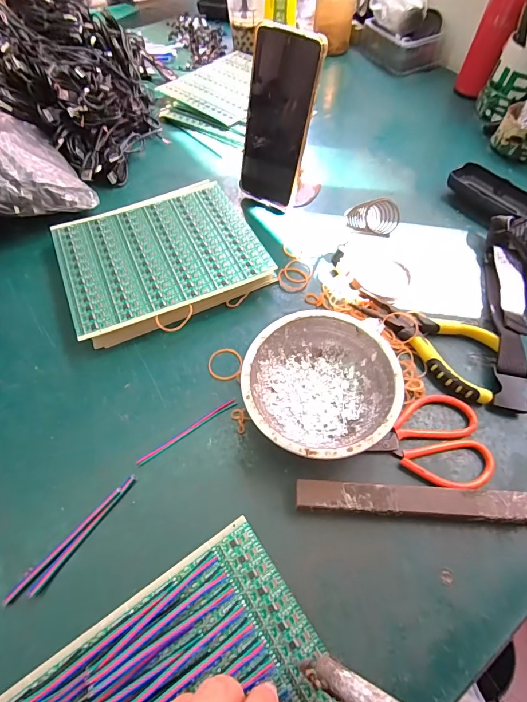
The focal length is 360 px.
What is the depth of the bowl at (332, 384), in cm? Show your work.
Edges: (239, 384), (404, 384)
Real span across the view ≈ 14.1 cm
Span in the image = 404 - 239 = 165 px
Distance = focal length × real span / span in the image = 360 × 14.1 / 165 = 30.8 cm
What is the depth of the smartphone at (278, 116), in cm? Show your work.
Edges: (295, 28), (258, 202)
Real span across the view ≈ 20.1 cm
Span in the image = √((295 - 258)² + (202 - 28)²) = 178 px
Distance = focal length × real span / span in the image = 360 × 20.1 / 178 = 40.7 cm
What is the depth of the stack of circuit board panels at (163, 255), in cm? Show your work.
Edges: (65, 292), (257, 236)
Real span across the view ≈ 22.3 cm
Span in the image = √((257 - 65)² + (292 - 236)²) = 200 px
Distance = focal length × real span / span in the image = 360 × 22.3 / 200 = 40.1 cm
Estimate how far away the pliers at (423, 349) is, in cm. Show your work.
Edges: (355, 308), (496, 353)
Real span across the view ≈ 14.6 cm
Span in the image = √((496 - 355)² + (353 - 308)²) = 148 px
Distance = focal length × real span / span in the image = 360 × 14.6 / 148 = 35.5 cm
